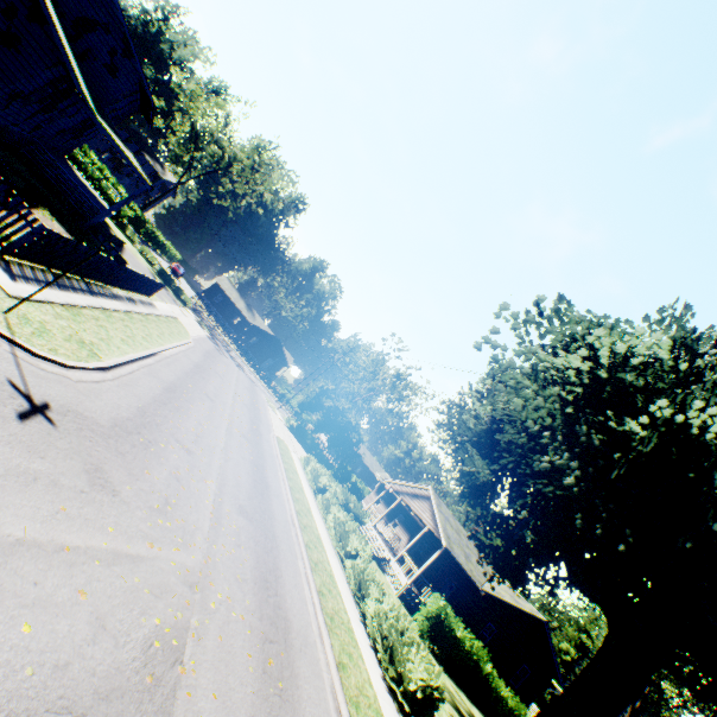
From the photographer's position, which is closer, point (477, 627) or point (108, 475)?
point (108, 475)

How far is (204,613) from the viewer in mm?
6468

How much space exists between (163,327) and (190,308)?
22677mm

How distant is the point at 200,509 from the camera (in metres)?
9.03

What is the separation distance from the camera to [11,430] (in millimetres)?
5526

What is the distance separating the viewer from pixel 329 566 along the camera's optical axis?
49.8ft

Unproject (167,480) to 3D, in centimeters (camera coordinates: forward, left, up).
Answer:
(867, 433, -275)

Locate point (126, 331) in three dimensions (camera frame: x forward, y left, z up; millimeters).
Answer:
(13784, 8444, 983)

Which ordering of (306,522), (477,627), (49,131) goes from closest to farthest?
1. (306,522)
2. (49,131)
3. (477,627)

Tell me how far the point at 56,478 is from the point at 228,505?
5.76 m

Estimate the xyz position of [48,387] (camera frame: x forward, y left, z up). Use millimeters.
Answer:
(7103, 5805, -537)

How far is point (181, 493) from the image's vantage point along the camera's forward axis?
28.8 feet

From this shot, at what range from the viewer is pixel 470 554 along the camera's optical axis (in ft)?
94.7

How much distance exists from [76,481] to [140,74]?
2753 cm

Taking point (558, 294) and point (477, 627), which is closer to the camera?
point (558, 294)

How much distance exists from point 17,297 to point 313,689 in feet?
34.4

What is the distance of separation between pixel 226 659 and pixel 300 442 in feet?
124

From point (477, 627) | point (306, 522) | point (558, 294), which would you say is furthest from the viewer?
point (477, 627)

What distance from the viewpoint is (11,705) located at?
3291mm

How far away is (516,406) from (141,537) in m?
13.0

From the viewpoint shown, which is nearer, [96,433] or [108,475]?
[108,475]

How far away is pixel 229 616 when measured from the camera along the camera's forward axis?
23.1 feet

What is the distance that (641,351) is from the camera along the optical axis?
412 inches
